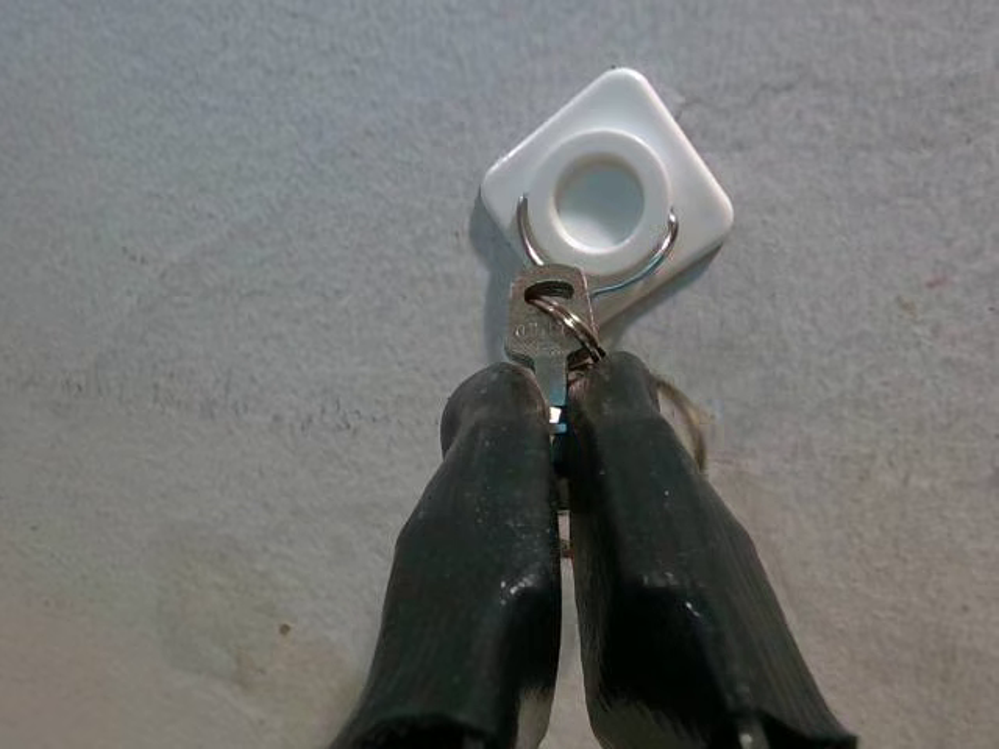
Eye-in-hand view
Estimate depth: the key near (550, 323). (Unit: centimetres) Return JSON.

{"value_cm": 11.7}

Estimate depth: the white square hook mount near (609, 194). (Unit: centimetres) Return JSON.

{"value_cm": 12.6}

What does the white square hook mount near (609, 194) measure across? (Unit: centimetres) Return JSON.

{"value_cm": 3.9}

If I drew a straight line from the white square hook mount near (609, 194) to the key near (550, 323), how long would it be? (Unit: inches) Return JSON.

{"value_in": 1.2}

